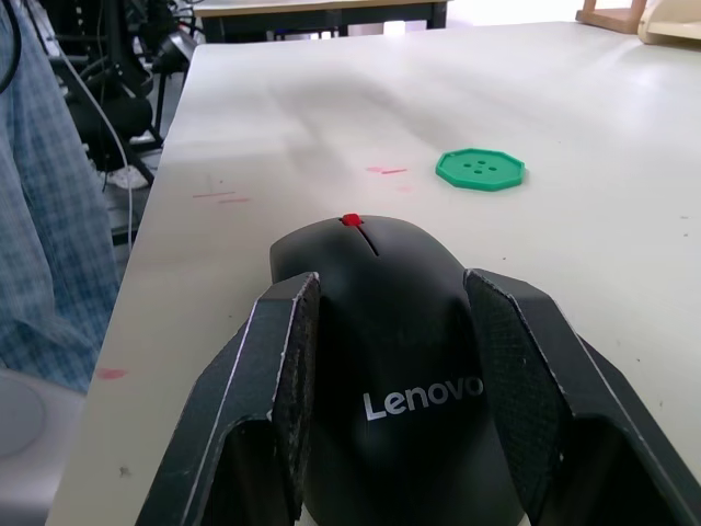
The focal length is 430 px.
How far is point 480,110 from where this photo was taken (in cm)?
30.6

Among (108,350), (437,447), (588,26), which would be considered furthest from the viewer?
(588,26)

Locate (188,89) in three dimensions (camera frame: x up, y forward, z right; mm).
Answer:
(154, 386, -149)

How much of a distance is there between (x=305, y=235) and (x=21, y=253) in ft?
1.94

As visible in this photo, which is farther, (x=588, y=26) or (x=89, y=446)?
(x=588, y=26)

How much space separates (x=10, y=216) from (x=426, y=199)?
58.3 centimetres

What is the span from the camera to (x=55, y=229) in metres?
0.64

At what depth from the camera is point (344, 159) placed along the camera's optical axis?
24.0 cm

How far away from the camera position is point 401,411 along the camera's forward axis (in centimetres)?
8.3

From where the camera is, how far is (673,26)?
1.604 feet

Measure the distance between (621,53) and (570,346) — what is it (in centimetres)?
50.3

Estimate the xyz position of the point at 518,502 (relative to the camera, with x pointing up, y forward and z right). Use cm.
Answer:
(-4.3, 7.6, 3.0)

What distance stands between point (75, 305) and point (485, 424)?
763 millimetres

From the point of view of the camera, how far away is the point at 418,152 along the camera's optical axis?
244mm

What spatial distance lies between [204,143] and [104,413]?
0.648ft

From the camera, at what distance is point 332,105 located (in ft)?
1.07

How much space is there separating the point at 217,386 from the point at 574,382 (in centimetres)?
5.1

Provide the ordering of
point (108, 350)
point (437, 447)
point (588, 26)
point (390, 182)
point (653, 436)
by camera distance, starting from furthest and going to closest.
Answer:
point (588, 26) > point (390, 182) > point (108, 350) > point (437, 447) > point (653, 436)

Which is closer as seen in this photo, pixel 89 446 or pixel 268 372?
pixel 268 372

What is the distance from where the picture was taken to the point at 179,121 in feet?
1.00

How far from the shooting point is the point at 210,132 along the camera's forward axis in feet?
0.93

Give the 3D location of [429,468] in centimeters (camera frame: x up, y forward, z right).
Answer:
(-3.9, 8.0, 1.4)

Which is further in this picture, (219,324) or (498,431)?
(219,324)
